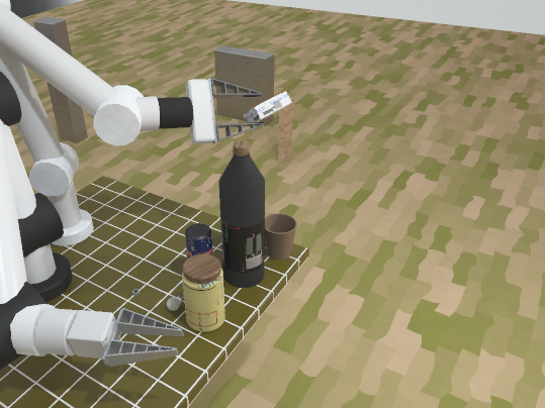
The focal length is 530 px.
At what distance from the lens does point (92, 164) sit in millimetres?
2788

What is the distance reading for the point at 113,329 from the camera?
0.793 metres

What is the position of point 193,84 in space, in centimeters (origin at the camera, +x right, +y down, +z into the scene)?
(-15.7, -23.8, 103.8)

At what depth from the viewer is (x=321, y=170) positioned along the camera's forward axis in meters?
2.757

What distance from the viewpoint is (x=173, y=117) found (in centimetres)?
100.7

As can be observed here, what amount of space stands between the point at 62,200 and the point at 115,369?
0.431 m

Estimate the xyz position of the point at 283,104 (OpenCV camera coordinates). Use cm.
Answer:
(2.2, -20.4, 108.5)

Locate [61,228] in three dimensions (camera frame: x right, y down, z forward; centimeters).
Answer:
(-42.2, 5.0, 102.3)

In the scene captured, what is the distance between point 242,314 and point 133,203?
0.487 metres

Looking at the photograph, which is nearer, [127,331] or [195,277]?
[127,331]

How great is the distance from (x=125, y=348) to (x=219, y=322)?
0.248 metres

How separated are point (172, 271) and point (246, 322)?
0.718 ft

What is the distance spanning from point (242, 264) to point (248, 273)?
28 millimetres

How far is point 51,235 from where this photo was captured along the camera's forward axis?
3.316 feet

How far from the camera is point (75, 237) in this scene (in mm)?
1194

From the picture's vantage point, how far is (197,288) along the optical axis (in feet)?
3.048

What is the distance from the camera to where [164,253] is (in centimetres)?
118.5

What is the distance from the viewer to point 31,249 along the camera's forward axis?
3.243ft

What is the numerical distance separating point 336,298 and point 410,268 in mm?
350
